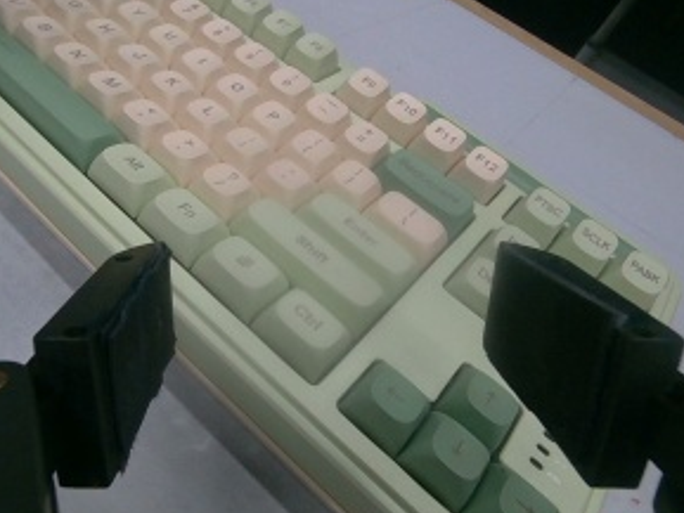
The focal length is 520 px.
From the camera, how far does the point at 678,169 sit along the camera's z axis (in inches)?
13.88

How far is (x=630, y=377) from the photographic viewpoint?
0.072m

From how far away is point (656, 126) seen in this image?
15.36 inches

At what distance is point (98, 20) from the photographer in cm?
18.8

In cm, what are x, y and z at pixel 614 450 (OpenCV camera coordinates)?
(3.8, 2.7, 7.5)

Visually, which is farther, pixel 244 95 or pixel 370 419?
pixel 244 95

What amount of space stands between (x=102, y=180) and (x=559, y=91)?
329 millimetres

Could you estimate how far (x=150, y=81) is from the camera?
176 millimetres

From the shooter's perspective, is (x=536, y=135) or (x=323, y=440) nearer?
(x=323, y=440)

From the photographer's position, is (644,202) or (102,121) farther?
(644,202)

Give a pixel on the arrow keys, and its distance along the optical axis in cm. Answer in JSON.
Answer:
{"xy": [446, 436], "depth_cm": 12.7}

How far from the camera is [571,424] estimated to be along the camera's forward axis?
8.0 centimetres

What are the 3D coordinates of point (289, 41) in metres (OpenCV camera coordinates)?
(-0.022, -0.090, 0.216)

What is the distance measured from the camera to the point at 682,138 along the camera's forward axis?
0.395 metres

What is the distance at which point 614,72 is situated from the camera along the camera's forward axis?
1.508m

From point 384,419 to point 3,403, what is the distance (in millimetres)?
87

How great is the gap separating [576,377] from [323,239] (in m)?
0.088

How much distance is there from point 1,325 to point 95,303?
86 mm
